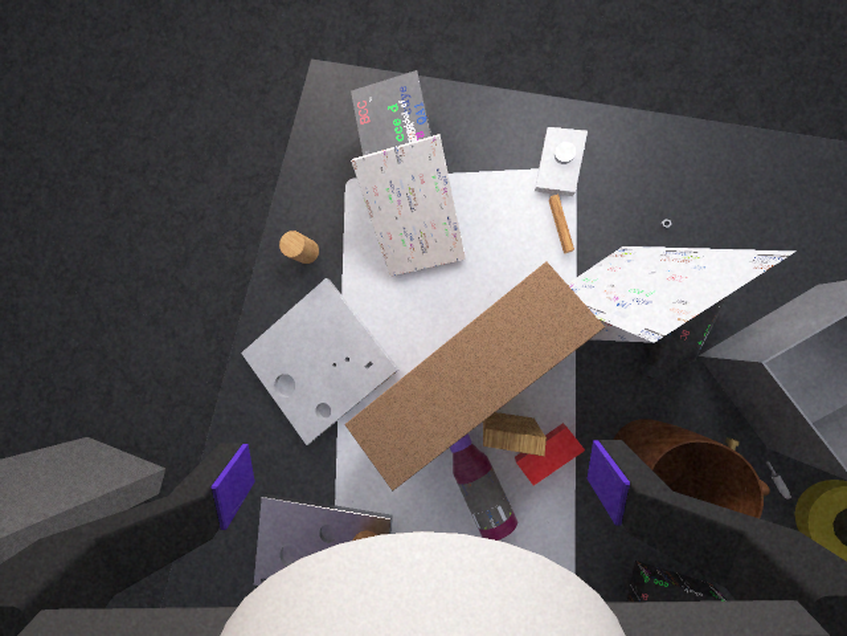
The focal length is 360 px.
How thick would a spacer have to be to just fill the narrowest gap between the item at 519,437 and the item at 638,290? 121 mm.
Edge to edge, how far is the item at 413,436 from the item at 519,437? 17 mm.
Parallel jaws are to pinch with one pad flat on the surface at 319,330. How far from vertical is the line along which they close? 0°.
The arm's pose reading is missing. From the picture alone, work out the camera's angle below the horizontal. 80°.
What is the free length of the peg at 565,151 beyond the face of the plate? 8 mm.
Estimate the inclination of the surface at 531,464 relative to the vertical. 90°.
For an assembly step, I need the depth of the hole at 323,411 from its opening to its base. 11 mm.
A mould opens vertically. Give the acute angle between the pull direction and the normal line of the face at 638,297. 72°.
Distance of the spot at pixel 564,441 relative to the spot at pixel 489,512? 127 mm.
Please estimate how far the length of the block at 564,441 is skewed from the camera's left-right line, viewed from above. 37°.
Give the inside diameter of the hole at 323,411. 24 mm.
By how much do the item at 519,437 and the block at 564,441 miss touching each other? 12 mm.
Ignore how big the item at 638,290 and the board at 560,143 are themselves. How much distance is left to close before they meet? 92 mm.
